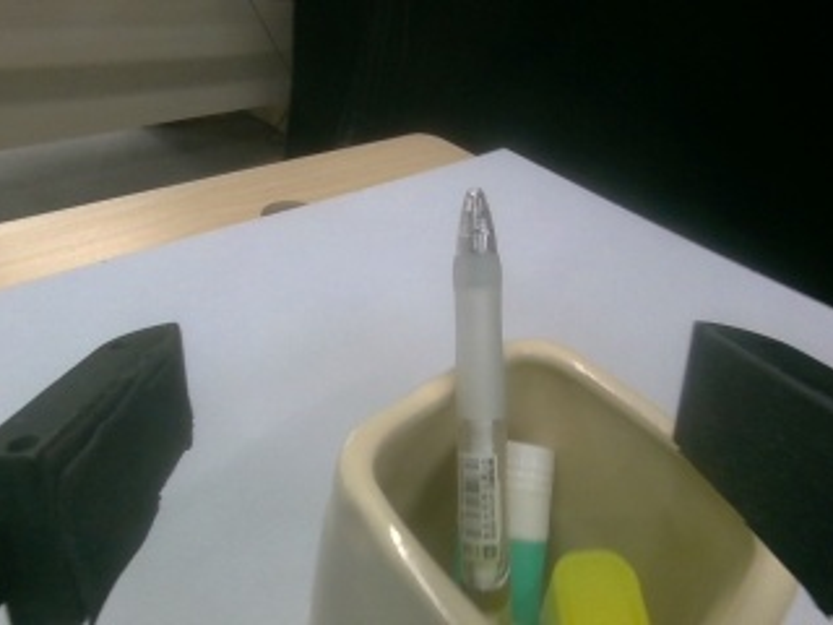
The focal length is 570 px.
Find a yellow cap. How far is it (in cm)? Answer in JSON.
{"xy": [592, 587], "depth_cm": 9.2}
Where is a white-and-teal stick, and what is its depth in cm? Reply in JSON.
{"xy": [529, 519], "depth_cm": 15.0}
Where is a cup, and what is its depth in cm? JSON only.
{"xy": [607, 430], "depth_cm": 15.0}
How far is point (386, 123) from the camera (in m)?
1.381
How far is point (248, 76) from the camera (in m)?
1.663
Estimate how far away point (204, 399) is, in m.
0.261
